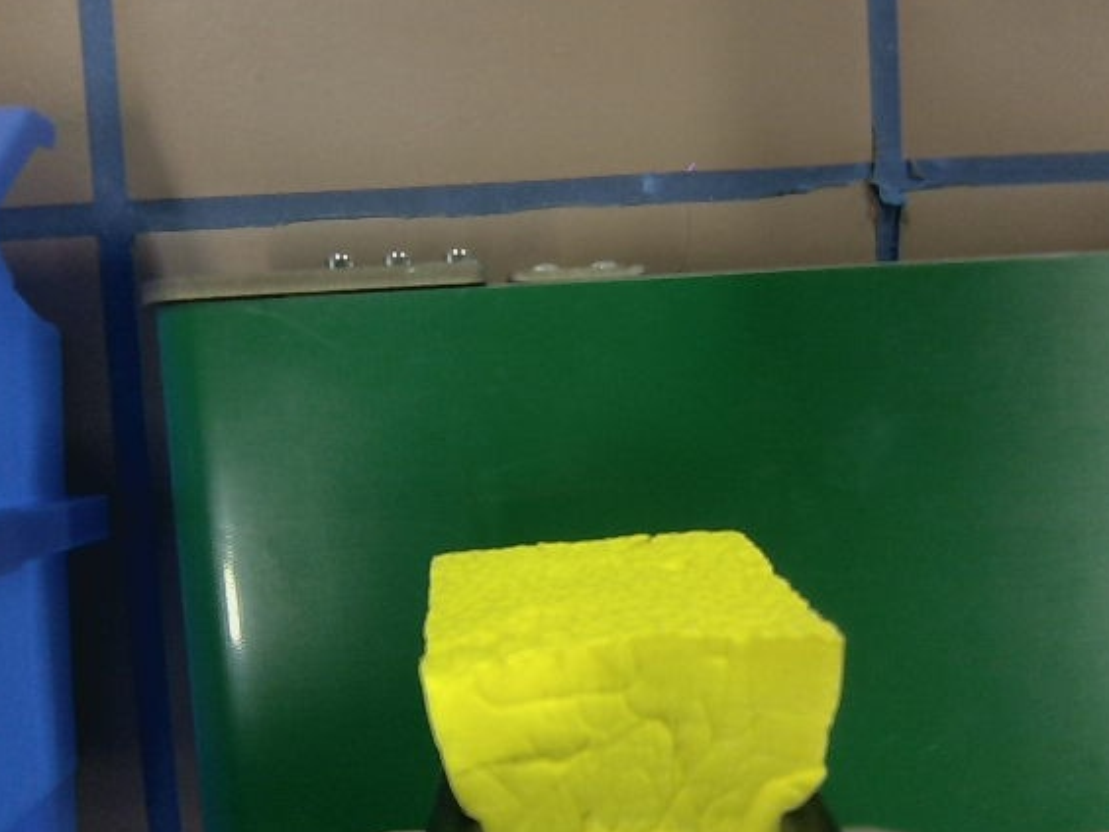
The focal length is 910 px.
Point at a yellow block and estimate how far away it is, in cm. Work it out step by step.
Pixel: (633, 691)
Edges: (434, 731), (827, 731)
Apparent size = 827 - 434 = 393 px
Physical size ≈ 5.5 cm
Distance = focal length × physical size / apparent size = 910 × 5.5 / 393 = 12.7 cm
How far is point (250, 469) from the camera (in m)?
0.213
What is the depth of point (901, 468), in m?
0.225
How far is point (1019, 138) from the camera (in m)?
0.294
